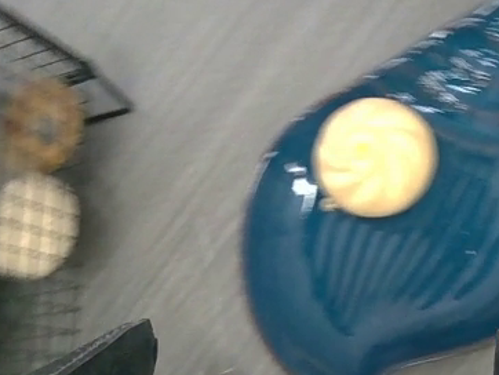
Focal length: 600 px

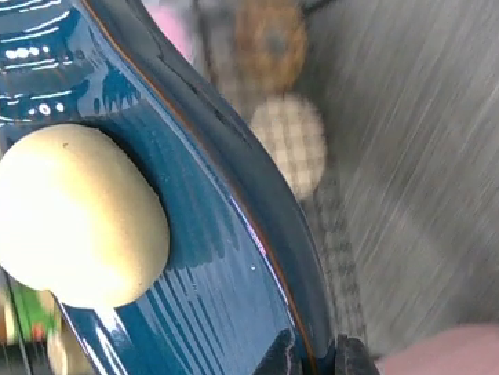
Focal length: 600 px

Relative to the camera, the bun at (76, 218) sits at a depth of 164mm.
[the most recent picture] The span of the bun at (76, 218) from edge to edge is 54mm.
